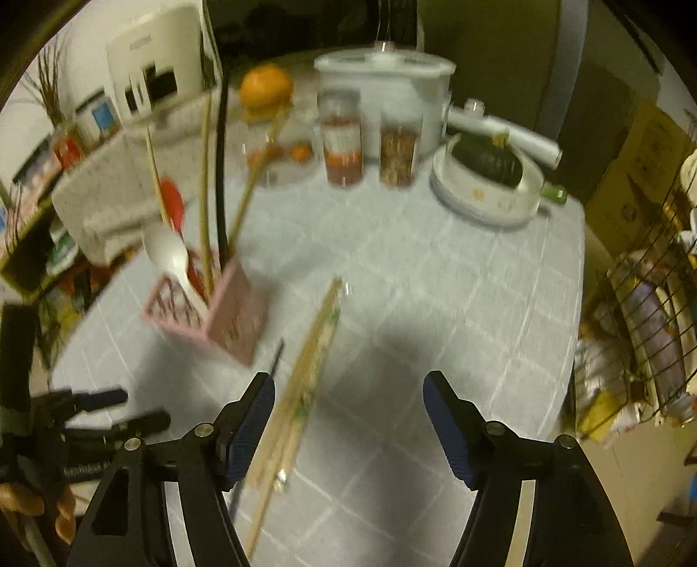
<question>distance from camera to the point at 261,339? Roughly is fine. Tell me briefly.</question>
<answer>27 cm or so.</answer>
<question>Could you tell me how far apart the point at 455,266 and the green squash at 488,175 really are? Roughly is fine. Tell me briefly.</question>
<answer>Close to 13 cm.</answer>
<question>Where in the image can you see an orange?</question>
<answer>266,87</answer>
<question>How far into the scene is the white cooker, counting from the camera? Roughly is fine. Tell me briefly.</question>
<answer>Maybe 27 cm.</answer>
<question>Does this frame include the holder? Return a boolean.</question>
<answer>true</answer>
